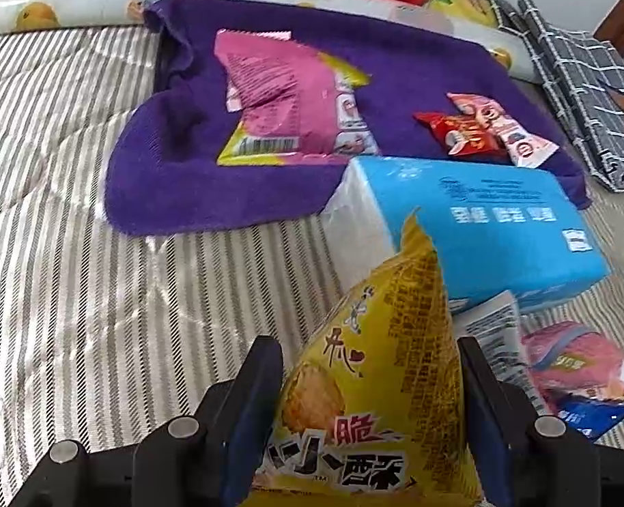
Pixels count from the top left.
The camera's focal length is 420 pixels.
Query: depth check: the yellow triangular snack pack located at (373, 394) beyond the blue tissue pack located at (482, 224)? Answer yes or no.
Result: no
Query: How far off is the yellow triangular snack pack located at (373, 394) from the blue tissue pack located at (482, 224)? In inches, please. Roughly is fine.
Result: approximately 5 inches
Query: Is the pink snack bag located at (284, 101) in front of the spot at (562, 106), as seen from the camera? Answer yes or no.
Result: yes
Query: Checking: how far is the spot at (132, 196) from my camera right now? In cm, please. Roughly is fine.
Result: approximately 20 centimeters
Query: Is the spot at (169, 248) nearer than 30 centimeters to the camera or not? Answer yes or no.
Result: yes
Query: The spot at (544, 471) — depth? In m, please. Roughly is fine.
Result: approximately 0.06 meters
